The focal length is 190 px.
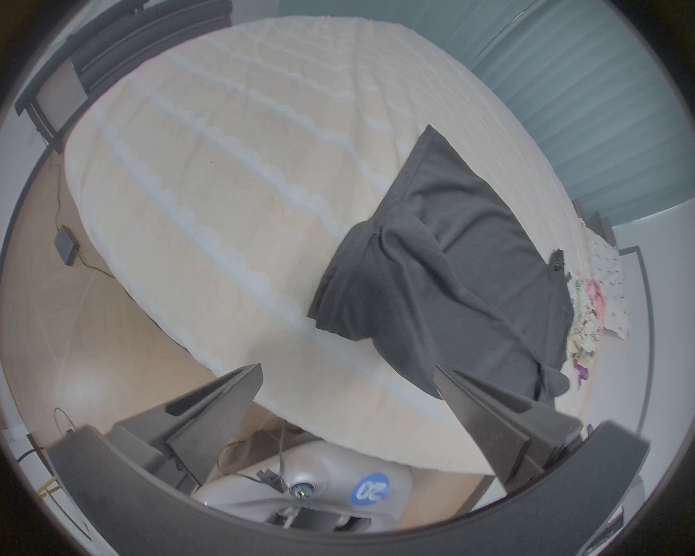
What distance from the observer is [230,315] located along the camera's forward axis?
124mm

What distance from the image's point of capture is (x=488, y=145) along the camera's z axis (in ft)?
0.968

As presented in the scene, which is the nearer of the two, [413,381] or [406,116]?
[413,381]

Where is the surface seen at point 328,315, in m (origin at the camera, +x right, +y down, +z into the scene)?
(-0.014, 0.027, 0.140)

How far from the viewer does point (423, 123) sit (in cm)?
22.6

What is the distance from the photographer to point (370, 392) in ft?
0.470

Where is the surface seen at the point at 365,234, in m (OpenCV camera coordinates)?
(0.016, -0.037, 0.158)

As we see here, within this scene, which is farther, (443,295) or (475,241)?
(475,241)

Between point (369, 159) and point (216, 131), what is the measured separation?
0.162m

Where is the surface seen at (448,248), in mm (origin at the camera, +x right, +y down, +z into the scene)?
(110, -32, 188)

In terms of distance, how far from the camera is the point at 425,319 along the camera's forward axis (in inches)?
6.31

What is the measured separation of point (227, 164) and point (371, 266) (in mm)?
156

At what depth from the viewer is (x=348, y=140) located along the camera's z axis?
17.1 centimetres

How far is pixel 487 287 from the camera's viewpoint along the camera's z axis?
0.663ft

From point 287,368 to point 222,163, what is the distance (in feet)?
0.598

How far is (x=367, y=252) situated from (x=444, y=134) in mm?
270

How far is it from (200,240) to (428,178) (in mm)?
233

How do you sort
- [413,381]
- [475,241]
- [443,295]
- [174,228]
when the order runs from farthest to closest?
[475,241], [443,295], [413,381], [174,228]

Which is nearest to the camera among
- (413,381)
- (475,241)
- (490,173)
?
(413,381)

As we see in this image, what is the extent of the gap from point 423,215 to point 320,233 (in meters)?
0.109

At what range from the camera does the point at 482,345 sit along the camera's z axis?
0.184 m

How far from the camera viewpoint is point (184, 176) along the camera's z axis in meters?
0.121

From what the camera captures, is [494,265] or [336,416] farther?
[494,265]
